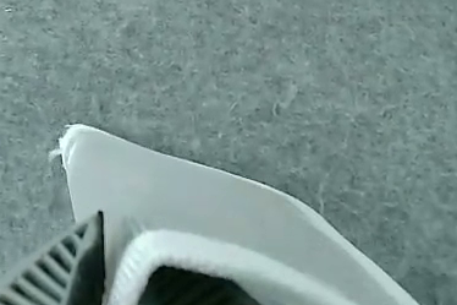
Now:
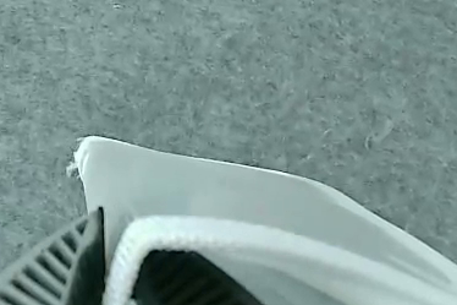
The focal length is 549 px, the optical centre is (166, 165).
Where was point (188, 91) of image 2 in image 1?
[92, 85]
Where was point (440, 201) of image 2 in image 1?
[352, 156]
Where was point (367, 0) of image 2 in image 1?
out of view
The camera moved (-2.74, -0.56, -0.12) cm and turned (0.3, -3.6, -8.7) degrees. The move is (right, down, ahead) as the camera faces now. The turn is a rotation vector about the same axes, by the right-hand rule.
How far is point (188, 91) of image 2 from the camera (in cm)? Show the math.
Match in image 1: (92, 85)
Lens distortion: small
Without the rotation = (92, 85) rotated by (-0.3, 3.6, 8.7) degrees = (139, 81)
Shift in x = 139 − 188 = -49 px
Pixels from centre = 139 − 166 = -27 px
Depth = (focal length × move right − pixels from centre × move ahead) / shift = (549 × (-2.74) − (-27) × (-0.12)) / (-49) = (-1504.26 − 3.24) / (-49) = -1507.5 / (-49) = 30.8 cm
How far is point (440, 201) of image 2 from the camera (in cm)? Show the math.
Match in image 1: (352, 156)
Lens distortion: small
Without the rotation = (352, 156) rotated by (-0.3, 3.6, 8.7) degrees = (390, 190)
Shift in x = 390 − 440 = -50 px
Pixels from centre = 390 − 166 = 224 px
Depth = (focal length × move right − pixels from centre × move ahead) / shift = (549 × (-2.74) − 224 × (-0.12)) / (-50) = (-1504.26 − (-26.88)) / (-50) = -1477.38 / (-50) = 29.5 cm
